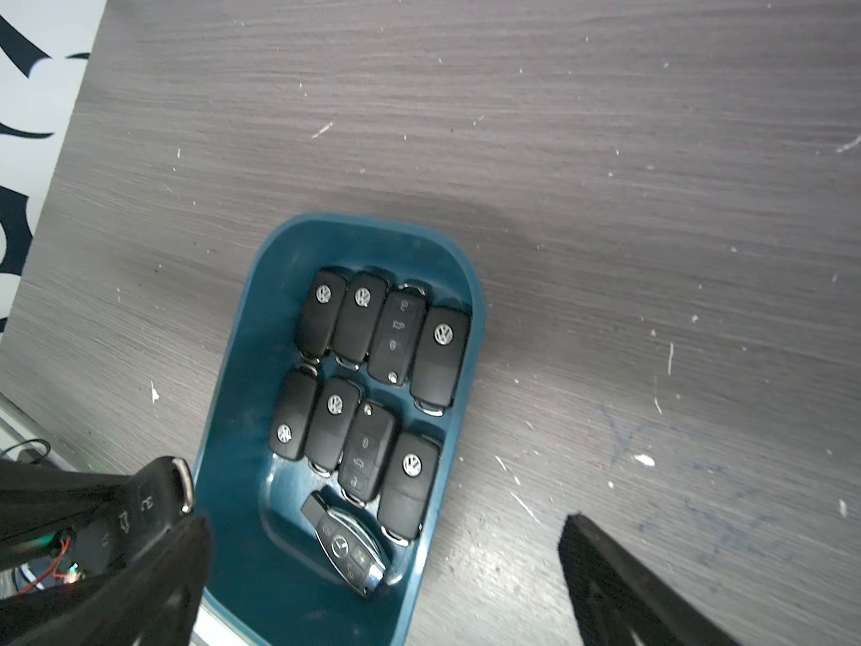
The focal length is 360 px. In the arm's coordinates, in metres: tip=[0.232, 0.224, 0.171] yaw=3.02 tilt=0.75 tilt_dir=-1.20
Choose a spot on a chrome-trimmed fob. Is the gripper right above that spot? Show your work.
Chrome-trimmed fob: pixel (350, 553)
Going straight down, the gripper lands at: (498, 450)
Offset right in the picture ≈ -0.101 m
Offset up in the picture ≈ -0.068 m
Picture right, in the arm's axes = (cos(yaw), sin(yaw)) = (cos(3.02), sin(3.02)) = (-0.993, 0.121)
Picture up, in the arm's axes = (-sin(yaw), cos(yaw)) = (-0.121, -0.993)
Move = offset right × picture right + offset up × picture up = -0.101 × (-0.993, 0.121) + (-0.068) × (-0.121, -0.993) = (0.109, 0.055) m
Target = tip + move = (0.232, 0.224) + (0.109, 0.055) = (0.341, 0.279) m
Distance to move = √(0.109² + 0.055²) = 0.122 m
Lined up (within 0.02 m)? 0.122 ≥ 0.02, so no
